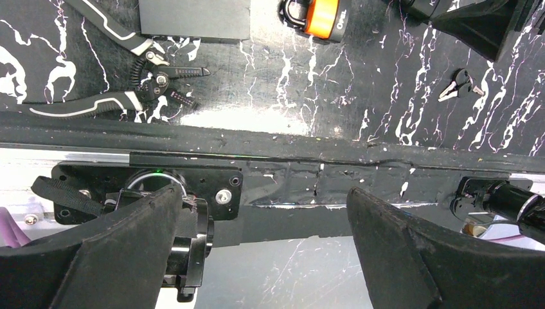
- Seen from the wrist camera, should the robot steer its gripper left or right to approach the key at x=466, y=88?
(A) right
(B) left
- (A)
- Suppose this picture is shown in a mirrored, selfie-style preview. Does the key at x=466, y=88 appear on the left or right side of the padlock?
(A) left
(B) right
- (A)
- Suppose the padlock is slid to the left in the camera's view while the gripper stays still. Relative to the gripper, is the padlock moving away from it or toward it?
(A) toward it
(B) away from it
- (A)
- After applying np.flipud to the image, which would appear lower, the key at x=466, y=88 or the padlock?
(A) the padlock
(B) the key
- (A)
